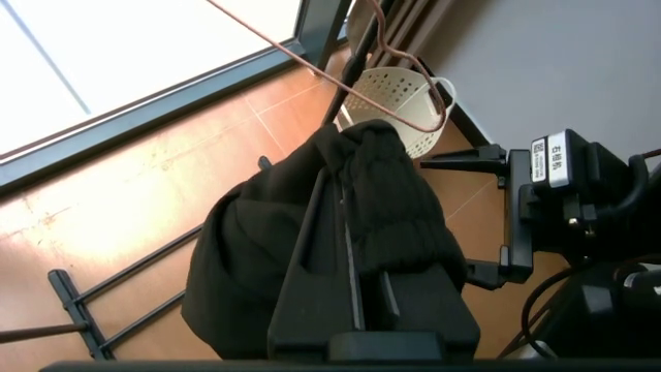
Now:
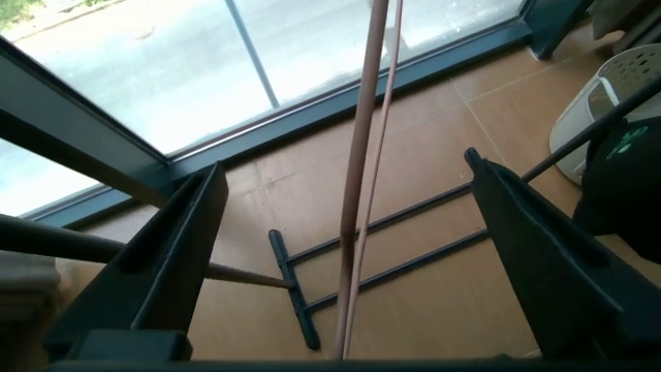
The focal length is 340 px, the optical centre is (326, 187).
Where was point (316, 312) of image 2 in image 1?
[118, 347]
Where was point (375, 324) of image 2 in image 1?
[186, 341]
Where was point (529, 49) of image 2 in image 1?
[306, 66]
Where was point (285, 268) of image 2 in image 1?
[73, 308]
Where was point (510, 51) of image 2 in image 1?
[291, 67]
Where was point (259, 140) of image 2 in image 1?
[25, 169]
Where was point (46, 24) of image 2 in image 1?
out of view
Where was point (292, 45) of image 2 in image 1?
[47, 62]
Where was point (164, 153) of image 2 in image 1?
out of view
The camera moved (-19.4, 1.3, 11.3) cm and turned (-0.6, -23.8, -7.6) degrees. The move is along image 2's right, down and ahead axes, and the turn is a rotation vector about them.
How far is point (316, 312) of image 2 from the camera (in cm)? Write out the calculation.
Match in image 1: (118, 347)
Lens distortion: small
Corrected for the turn = (118, 347) rotated by (0.6, 23.8, 7.6) degrees = (265, 303)
Parallax in x = 265 − 316 = -51 px
Pixels from centre = 265 − 326 = -61 px
Depth = (focal length × move right − pixels from centre × move ahead) / parallax = (340 × (-19.4) − (-61) × 11.3) / (-51) = (-6596 − (-689.3)) / (-51) = -5906.7 / (-51) = 115.8 cm
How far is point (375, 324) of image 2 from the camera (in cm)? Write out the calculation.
Match in image 1: (186, 341)
Lens distortion: small
Corrected for the turn = (186, 341) rotated by (0.6, 23.8, 7.6) degrees = (317, 315)
Parallax in x = 317 − 375 = -58 px
Pixels from centre = 317 − 326 = -9 px
Depth = (focal length × move right − pixels from centre × move ahead) / parallax = (340 × (-19.4) − (-9) × 11.3) / (-58) = (-6596 − (-101.7)) / (-58) = -6494.3 / (-58) = 112.0 cm
